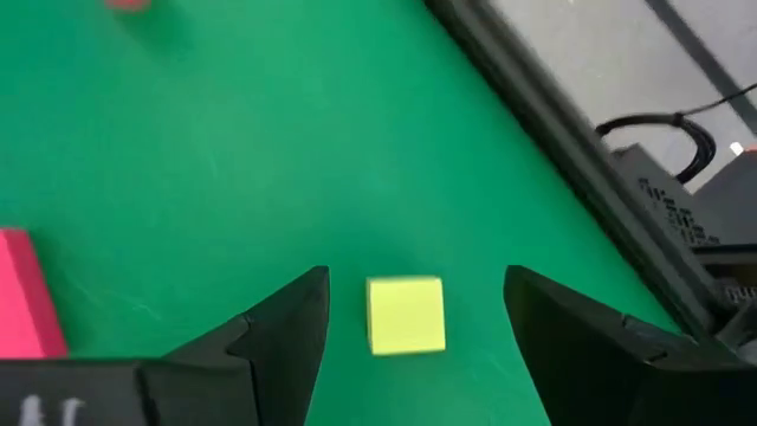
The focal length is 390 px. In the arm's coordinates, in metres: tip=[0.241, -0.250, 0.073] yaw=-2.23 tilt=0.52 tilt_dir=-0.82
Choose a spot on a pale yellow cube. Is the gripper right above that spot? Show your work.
Pale yellow cube: at (406, 301)
Going straight down, the gripper lands at: (397, 279)
Error right in the image ~ 0.004 m
Error up in the image ~ -0.008 m
Image right, in the arm's axes = (cos(yaw), sin(yaw)) = (cos(-2.23), sin(-2.23)) = (-0.612, -0.790)
Image up, in the arm's axes = (-sin(yaw), cos(yaw)) = (0.790, -0.612)
Move = error right * image right + error up * image up = 0.004 * (-0.612, -0.790) + (-0.008) * (0.790, -0.612) = (-0.009, 0.002) m
Target = tip + move = (0.241, -0.250) + (-0.009, 0.002) = (0.232, -0.248) m
Distance to move = sqrt((-0.009)**2 + 0.002**2) = 0.009 m
Lined up (within 0.02 m)? 0.009 < 0.02, so yes
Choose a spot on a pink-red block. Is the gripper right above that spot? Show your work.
Pink-red block: at (30, 329)
Going straight down, the gripper lands at: (397, 279)
Error right in the image ~ -0.151 m
Error up in the image ~ -0.021 m
Image right, in the arm's axes = (cos(yaw), sin(yaw)) = (cos(-2.23), sin(-2.23)) = (-0.612, -0.790)
Image up, in the arm's axes = (-sin(yaw), cos(yaw)) = (0.790, -0.612)
Move = error right * image right + error up * image up = -0.151 * (-0.612, -0.790) + (-0.021) * (0.790, -0.612) = (0.076, 0.132) m
Target = tip + move = (0.241, -0.250) + (0.076, 0.132) = (0.317, -0.118) m
Distance to move = sqrt(0.076**2 + 0.132**2) = 0.152 m
Lined up (within 0.02 m)? 0.152 >= 0.02, so no
